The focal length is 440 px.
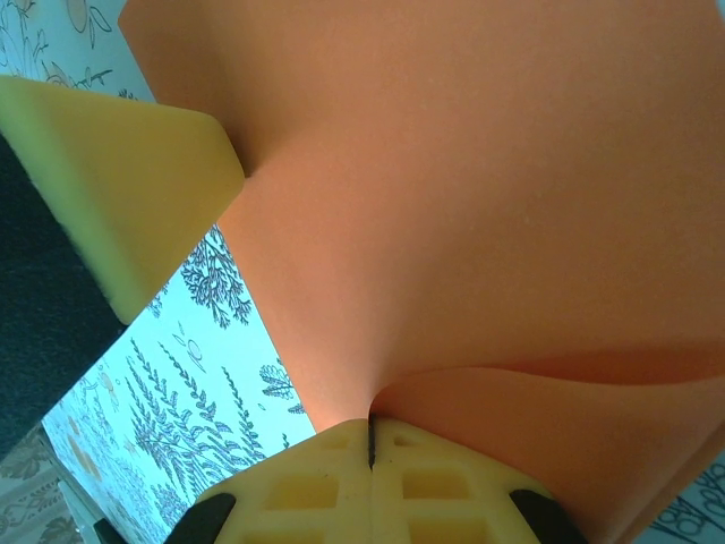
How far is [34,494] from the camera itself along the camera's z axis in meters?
0.575

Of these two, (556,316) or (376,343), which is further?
(376,343)

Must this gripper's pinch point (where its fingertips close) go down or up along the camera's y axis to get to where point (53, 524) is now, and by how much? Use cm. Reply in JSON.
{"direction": "down", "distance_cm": 30.7}

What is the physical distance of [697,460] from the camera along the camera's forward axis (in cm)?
5.4

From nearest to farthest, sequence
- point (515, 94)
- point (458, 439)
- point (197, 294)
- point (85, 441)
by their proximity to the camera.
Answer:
point (515, 94) < point (458, 439) < point (197, 294) < point (85, 441)

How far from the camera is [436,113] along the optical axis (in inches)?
2.43

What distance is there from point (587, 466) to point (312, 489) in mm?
41

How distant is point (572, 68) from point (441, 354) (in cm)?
4.7

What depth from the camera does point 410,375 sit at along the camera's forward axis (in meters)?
0.083

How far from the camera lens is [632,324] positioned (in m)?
0.054

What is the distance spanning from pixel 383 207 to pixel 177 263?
34 mm

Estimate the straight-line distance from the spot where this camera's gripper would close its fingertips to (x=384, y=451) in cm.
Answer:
2.0

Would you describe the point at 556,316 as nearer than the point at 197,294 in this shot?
Yes

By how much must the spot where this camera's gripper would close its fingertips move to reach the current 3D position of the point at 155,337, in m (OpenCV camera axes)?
(-0.079, -0.011, 0.069)

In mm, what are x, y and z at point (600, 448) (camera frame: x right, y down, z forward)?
(33, 24, 61)

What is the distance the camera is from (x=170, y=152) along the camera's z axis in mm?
72

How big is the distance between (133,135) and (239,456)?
0.119 meters

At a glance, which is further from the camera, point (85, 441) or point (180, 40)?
point (85, 441)

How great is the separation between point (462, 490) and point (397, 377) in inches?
0.93

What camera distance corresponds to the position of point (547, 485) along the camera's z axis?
0.223 ft

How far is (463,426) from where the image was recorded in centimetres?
7.6

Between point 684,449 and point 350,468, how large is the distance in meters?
0.045

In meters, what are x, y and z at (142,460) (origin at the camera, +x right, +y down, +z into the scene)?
(-0.125, 0.105, 0.245)

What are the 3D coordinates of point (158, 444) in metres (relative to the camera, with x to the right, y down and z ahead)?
(-0.100, 0.083, 0.211)

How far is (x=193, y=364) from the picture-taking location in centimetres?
14.9

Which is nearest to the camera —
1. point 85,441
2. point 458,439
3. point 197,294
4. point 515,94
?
point 515,94

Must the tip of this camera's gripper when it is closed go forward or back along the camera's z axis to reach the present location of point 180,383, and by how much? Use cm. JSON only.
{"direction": "forward", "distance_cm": 6.9}
